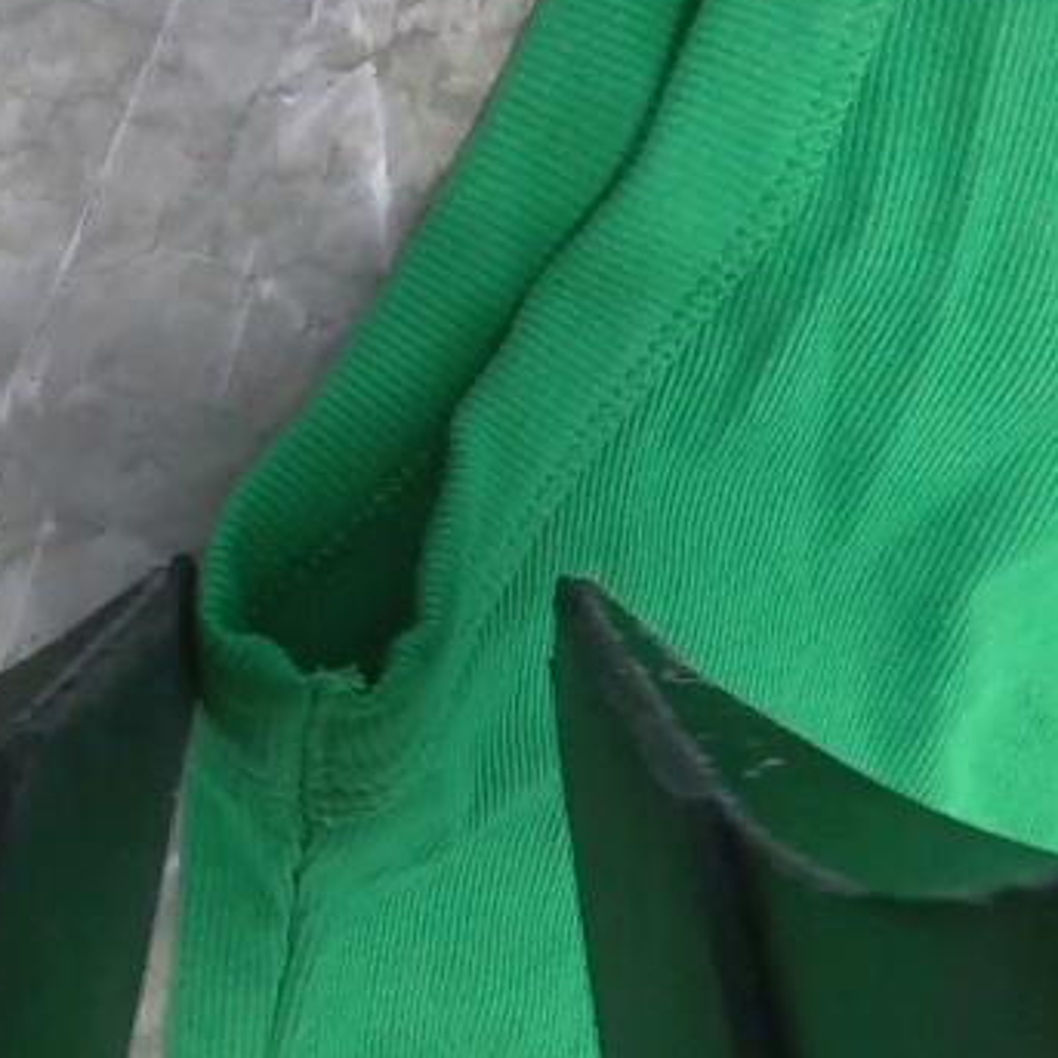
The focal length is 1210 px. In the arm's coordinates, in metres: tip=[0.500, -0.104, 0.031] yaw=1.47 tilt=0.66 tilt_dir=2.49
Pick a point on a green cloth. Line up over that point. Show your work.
Green cloth: at (902, 291)
Where the gripper would land: (342, 560)
Gap right in the picture ≈ 0.080 m
Gap up in the picture ≈ 0.033 m
Picture right, in the arm's axes = (cos(yaw), sin(yaw)) = (cos(1.47), sin(1.47)) = (0.101, 0.995)
Picture up, in the arm's axes = (-sin(yaw), cos(yaw)) = (-0.995, 0.101)
Move = gap right × picture right + gap up × picture up = 0.080 × (0.101, 0.995) + 0.033 × (-0.995, 0.101) = (-0.025, 0.083) m
Goal = tip + move = (0.500, -0.104) + (-0.025, 0.083) = (0.475, -0.021) m
Distance to move = √((-0.025)² + 0.083²) = 0.087 m
Lined up before moving (within 0.02 m)? 0.087 ≥ 0.02, so no
